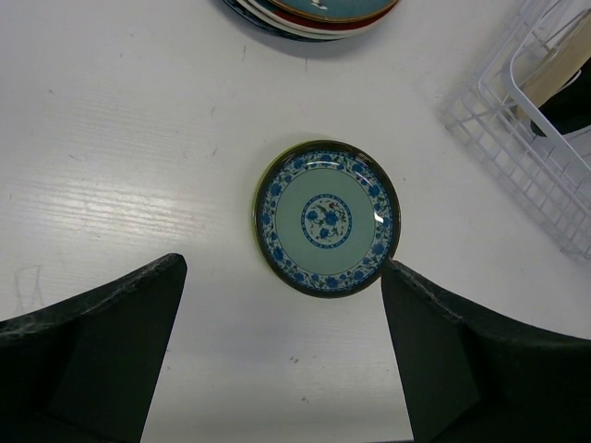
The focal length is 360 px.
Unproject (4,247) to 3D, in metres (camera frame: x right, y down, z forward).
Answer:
(-0.228, 0.018, 0.280)

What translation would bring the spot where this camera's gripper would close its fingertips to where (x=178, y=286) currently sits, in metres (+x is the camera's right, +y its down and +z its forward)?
(-0.042, 0.009, 0.001)

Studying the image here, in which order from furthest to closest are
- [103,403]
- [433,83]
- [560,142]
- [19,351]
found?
[433,83] > [560,142] > [103,403] > [19,351]

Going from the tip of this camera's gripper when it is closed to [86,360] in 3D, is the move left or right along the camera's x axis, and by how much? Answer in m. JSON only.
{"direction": "left", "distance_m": 0.042}

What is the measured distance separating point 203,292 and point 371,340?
0.179m

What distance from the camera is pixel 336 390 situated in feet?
1.184

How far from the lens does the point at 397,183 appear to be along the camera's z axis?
15.52 inches

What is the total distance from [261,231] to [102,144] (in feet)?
0.505

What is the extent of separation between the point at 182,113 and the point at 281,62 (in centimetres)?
11.2

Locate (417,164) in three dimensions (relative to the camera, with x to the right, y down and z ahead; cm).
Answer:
(13.6, -6.7, 40.3)

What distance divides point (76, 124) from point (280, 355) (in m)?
0.272

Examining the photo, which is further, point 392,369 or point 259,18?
point 392,369

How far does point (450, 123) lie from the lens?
0.420m

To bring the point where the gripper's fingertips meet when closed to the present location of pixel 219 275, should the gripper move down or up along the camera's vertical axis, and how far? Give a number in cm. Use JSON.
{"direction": "down", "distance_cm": 2.9}

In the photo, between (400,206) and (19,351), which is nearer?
(19,351)

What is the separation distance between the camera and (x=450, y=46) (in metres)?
0.427

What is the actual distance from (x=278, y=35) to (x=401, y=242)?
0.811 feet

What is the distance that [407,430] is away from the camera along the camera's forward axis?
1.261ft

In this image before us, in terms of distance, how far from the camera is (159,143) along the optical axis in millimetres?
320

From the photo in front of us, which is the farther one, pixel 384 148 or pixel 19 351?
pixel 384 148

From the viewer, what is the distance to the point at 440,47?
422 millimetres

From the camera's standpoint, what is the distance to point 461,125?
0.421 meters

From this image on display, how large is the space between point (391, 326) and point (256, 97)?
27.9 centimetres

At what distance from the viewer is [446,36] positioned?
42.6 cm

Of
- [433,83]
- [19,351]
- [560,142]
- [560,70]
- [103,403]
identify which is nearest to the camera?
[19,351]

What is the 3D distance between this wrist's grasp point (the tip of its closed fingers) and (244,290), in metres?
0.197

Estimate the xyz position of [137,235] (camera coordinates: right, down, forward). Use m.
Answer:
(-0.136, 0.009, 0.310)
